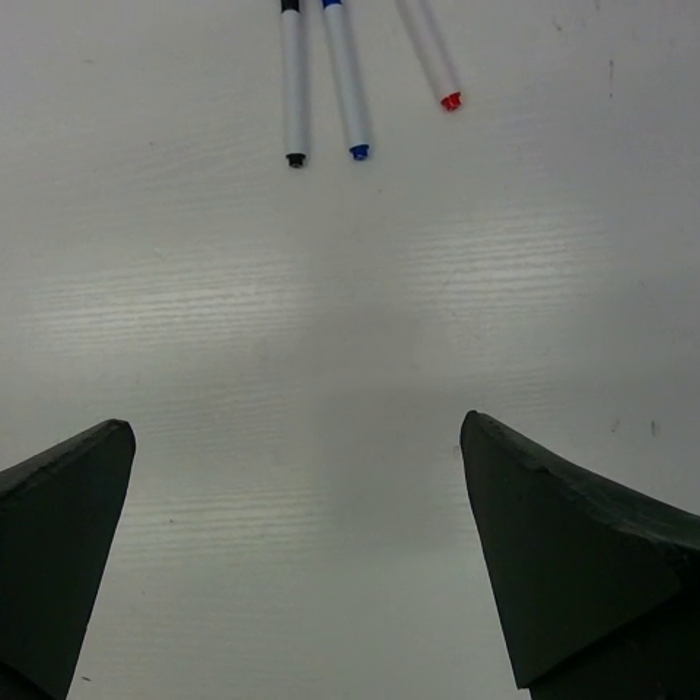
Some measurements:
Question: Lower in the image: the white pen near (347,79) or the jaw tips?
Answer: the jaw tips

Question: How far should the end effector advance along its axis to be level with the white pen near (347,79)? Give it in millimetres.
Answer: 193

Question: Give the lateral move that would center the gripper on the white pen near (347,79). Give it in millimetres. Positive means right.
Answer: 21

